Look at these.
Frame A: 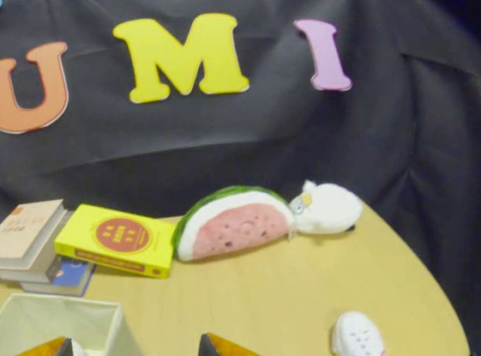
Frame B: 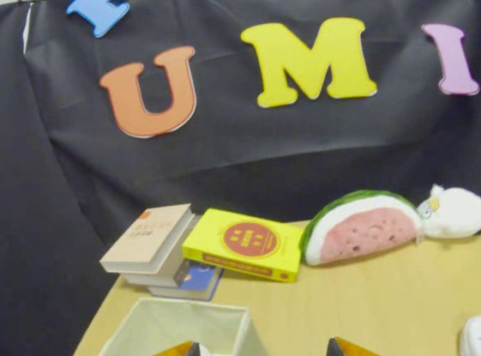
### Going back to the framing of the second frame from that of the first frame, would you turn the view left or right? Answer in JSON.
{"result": "left"}

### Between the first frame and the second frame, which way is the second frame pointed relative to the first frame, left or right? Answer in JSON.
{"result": "left"}

